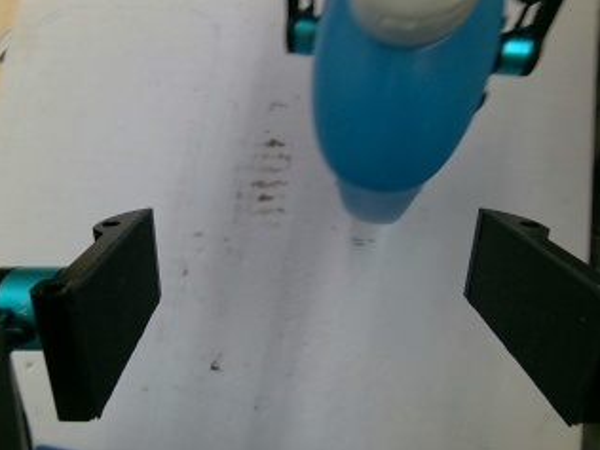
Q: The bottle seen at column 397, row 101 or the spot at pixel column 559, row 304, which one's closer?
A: the spot at pixel column 559, row 304
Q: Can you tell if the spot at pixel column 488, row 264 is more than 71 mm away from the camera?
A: yes
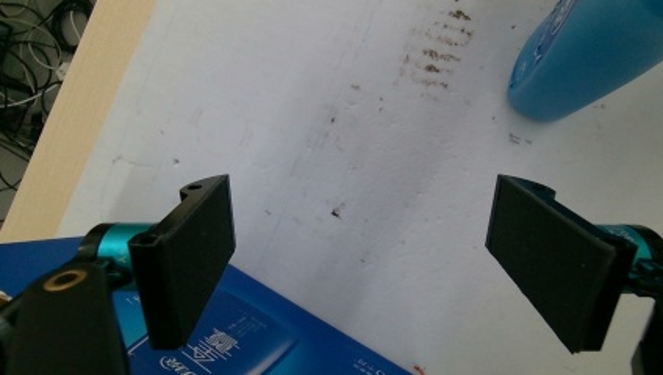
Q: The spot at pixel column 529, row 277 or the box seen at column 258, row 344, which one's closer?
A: the spot at pixel column 529, row 277
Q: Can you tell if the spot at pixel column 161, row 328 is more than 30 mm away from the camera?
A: yes
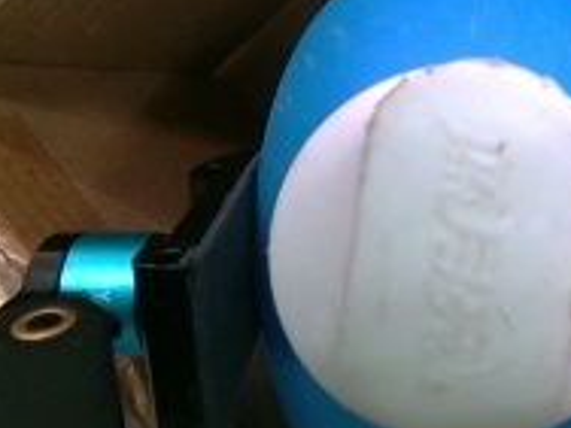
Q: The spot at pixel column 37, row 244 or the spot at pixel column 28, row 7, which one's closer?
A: the spot at pixel column 37, row 244
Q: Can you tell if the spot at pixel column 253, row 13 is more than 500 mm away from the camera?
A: no
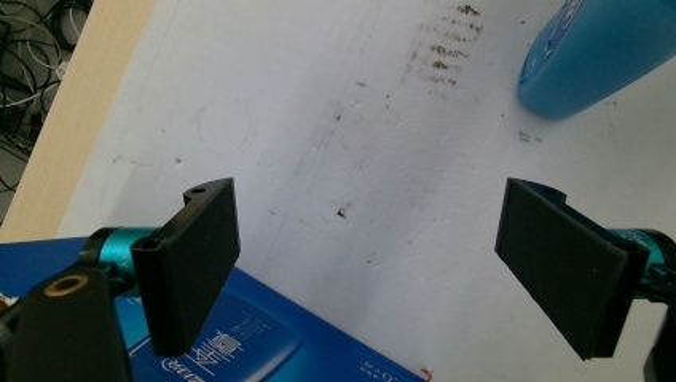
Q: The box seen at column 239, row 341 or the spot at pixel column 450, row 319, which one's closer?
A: the box seen at column 239, row 341
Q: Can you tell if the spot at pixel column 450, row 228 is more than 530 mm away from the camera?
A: no
